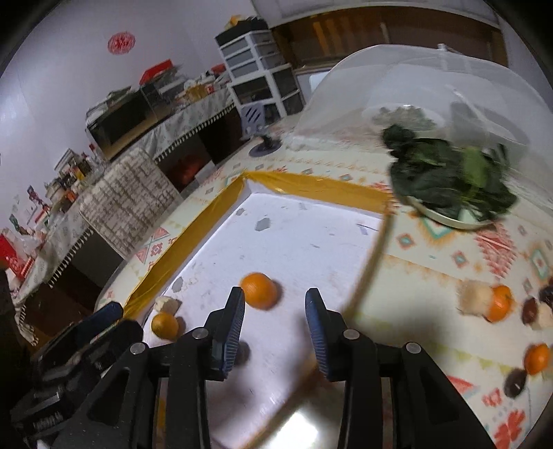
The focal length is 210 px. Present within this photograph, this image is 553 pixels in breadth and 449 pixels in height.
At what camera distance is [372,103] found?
14.12 inches

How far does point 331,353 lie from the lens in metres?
0.072

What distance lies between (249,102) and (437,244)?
1.545 m

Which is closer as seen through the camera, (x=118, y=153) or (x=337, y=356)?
(x=337, y=356)

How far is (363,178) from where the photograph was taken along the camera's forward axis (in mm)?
298

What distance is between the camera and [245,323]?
0.207 metres

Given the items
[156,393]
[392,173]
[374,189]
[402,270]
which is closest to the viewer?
[156,393]

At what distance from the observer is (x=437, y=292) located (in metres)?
0.158

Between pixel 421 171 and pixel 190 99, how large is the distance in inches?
58.81

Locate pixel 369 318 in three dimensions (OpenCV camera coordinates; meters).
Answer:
(0.089, 0.074, 0.172)

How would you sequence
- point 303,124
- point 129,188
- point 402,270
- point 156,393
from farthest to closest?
1. point 129,188
2. point 303,124
3. point 402,270
4. point 156,393

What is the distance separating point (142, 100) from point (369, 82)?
1.270 meters

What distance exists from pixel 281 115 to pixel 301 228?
127.0 centimetres

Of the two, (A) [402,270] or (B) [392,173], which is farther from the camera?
(B) [392,173]

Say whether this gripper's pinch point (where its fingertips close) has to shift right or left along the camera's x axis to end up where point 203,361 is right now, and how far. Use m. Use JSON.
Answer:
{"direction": "left", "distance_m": 0.027}

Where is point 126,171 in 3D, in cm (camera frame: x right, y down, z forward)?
(-64.6, -29.5, 74.0)

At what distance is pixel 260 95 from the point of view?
121.0cm

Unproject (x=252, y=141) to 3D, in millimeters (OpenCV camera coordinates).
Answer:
(-56, -268, 541)

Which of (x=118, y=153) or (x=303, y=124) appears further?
(x=118, y=153)

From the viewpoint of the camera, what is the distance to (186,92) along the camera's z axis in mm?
1134

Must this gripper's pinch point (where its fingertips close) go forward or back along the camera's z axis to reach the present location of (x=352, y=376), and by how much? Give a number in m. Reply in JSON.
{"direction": "back", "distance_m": 0.074}

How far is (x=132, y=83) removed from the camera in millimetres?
1048

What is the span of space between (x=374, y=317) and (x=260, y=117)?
0.429 meters

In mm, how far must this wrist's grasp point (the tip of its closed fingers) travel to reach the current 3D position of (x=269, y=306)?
86

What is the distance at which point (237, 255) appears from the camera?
274 millimetres

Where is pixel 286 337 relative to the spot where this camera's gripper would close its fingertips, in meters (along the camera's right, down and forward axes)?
(0.011, 0.056, 0.055)

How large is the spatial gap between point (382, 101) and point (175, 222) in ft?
1.704
